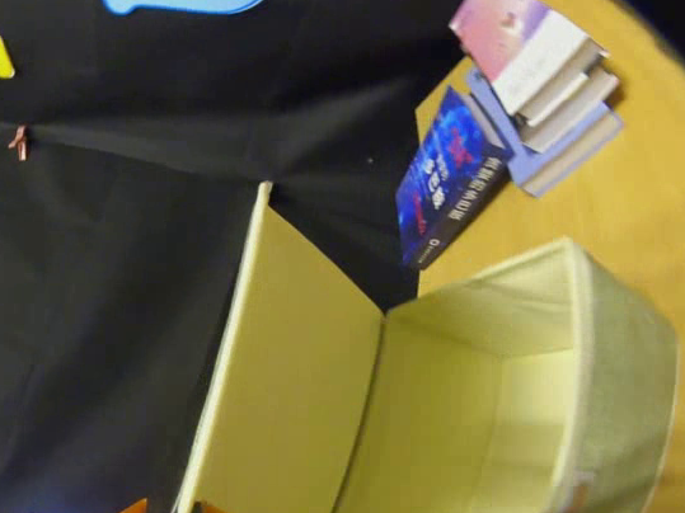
Relative to the camera, the spot at 156,197 sits at a depth of one hundred four centimetres.
The offset in depth of the spot at 64,39 relative to the blue book at 446,180 is fifteen centimetres.
Out of the spot at 431,207 and the spot at 200,305, closest to the camera is the spot at 431,207.
In this image, the depth of the spot at 95,462 is roughly seventy centimetres.
The spot at 135,313 appears at a camera distance of eighty-nine centimetres.
The camera sees the spot at 18,445 at a depth of sixty-four centimetres.
The distance separating the spot at 64,39 and the blue book at 446,180 is roughly eighty-eight centimetres.
